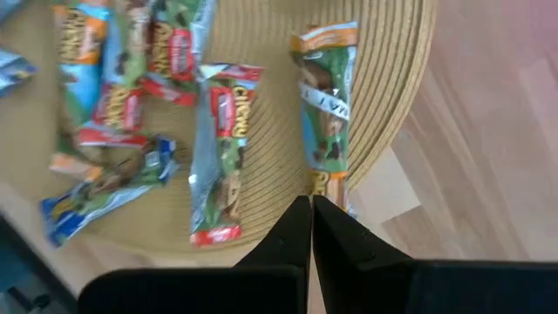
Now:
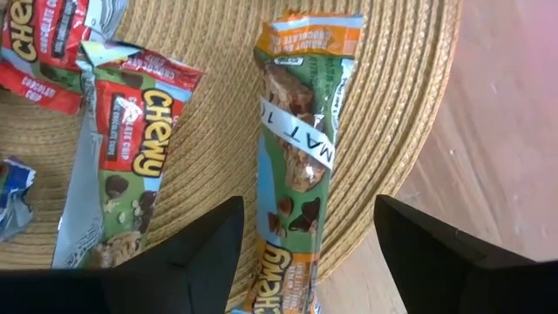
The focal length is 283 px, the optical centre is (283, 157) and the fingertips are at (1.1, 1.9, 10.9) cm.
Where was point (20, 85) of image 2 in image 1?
[160, 92]
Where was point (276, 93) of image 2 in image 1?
[308, 78]
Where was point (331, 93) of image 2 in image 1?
[343, 72]
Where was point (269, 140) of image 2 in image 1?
[308, 107]
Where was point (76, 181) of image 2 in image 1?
[199, 145]
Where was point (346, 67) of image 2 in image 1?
[352, 53]
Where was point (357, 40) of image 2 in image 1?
[358, 33]
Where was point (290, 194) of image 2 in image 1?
[325, 138]
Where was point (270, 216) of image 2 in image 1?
[314, 153]
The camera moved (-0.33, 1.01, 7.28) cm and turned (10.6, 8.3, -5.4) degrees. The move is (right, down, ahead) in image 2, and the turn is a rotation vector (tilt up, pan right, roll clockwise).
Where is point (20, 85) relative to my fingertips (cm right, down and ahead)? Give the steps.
Match in image 1: (160, 92)
Lens distortion: small
Without the rotation = (160, 92) rotated by (-10.6, -8.3, 5.4) degrees = (117, 129)
Parallax in x = 117 - 20 = 97 px
Pixels from centre = 117 - 283 = -166 px
Depth = (focal length * move right - pixels from centre * move ahead) / parallax = (283 * (-0.33) - (-166) * 7.28) / 97 = (-93.39 - (-1208.48)) / 97 = 1115.09 / 97 = 11.5 cm
Right of the camera = (x - centre x) * depth / focal length = (20 - 283) * 11.5 / 283 = -10.7 cm
Down from the camera = (y - centre y) * depth / focal length = (85 - 157) * 11.5 / 283 = -2.9 cm
From the fingertips = (right, down, depth) - fingertips = (-10.7, -2.9, 11.5) - (1.1, 1.9, 10.9) = (-11.8, -4.8, 0.6) cm
Between the fingers? no
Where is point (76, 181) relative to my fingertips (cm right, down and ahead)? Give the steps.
Match in image 1: (199, 145)
Lens distortion: small
Without the rotation = (199, 145) rotated by (-10.6, -8.3, 5.4) degrees = (150, 188)
Parallax in x = 150 - 76 = 74 px
Pixels from centre = 150 - 283 = -133 px
Depth = (focal length * move right - pixels from centre * move ahead) / parallax = (283 * (-0.33) - (-133) * 7.28) / 74 = (-93.39 - (-968.24)) / 74 = 874.85 / 74 = 11.8 cm
Right of the camera = (x - centre x) * depth / focal length = (76 - 283) * 11.8 / 283 = -8.6 cm
Down from the camera = (y - centre y) * depth / focal length = (181 - 157) * 11.8 / 283 = 1.0 cm
From the fingertips = (right, down, depth) - fingertips = (-8.6, 1.0, 11.8) - (1.1, 1.9, 10.9) = (-9.7, -0.9, 0.9) cm
Between the fingers? no
